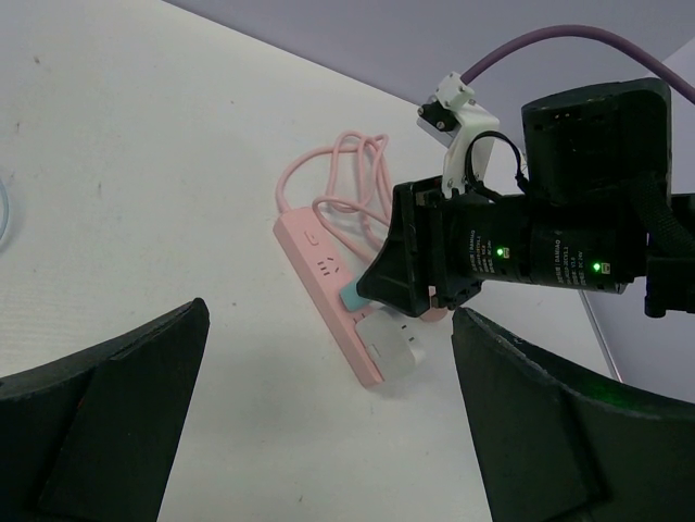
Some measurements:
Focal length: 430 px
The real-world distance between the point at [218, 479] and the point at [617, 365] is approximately 698 millimeters.
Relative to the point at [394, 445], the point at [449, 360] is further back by 88 millimeters.
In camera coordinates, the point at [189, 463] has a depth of 324 millimeters.
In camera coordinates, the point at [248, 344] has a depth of 392 millimeters.
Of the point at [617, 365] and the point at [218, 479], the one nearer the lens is the point at [218, 479].
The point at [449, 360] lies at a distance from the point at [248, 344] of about 246 millimeters.
